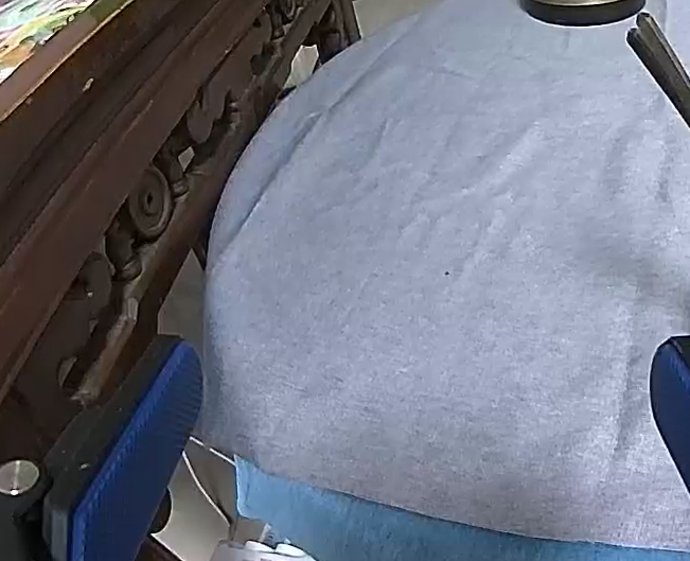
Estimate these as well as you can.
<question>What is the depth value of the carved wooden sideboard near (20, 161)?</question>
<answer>Approximately 0.352 metres.</answer>
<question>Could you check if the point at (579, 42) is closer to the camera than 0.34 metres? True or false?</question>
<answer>false</answer>
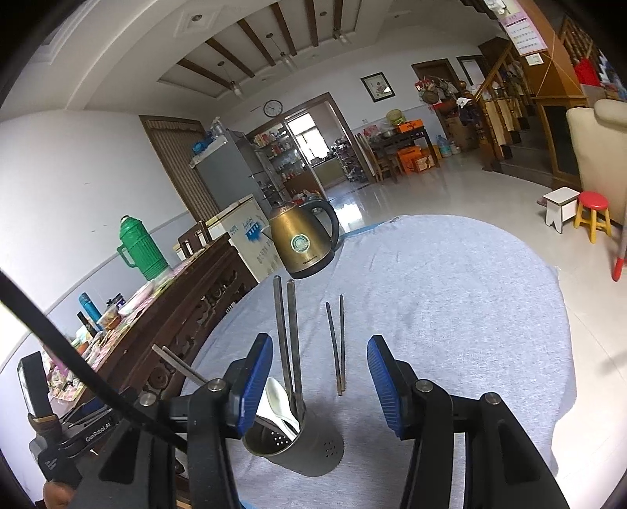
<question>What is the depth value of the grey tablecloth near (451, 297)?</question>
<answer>Approximately 0.365 metres.</answer>
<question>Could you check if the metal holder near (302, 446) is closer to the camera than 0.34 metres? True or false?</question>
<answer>true</answer>
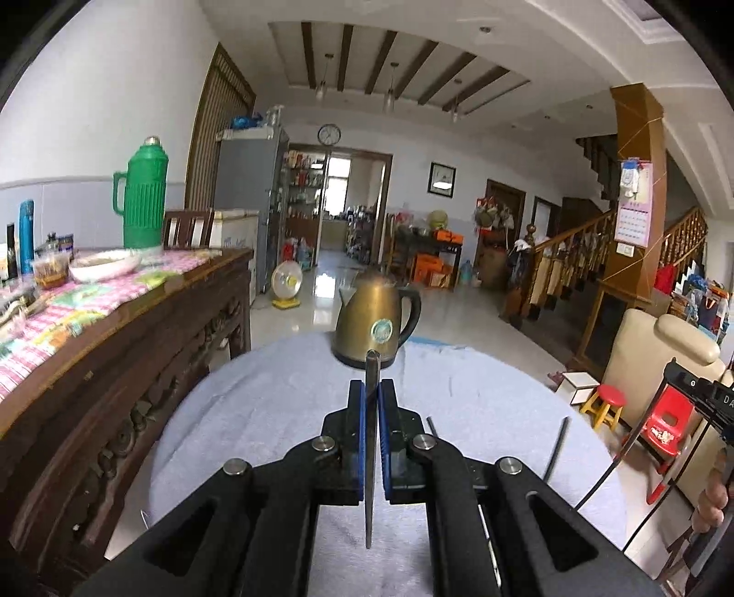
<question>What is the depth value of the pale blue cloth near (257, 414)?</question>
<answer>Approximately 0.448 metres.</answer>
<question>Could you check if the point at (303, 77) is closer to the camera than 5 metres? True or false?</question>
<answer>true</answer>
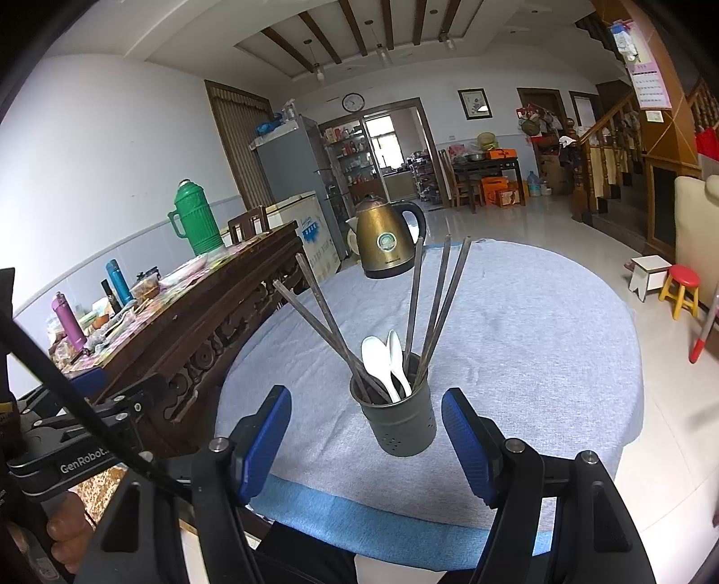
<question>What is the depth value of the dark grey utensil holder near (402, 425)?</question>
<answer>Approximately 0.259 metres.</answer>
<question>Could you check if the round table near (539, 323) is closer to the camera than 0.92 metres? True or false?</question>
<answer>true</answer>
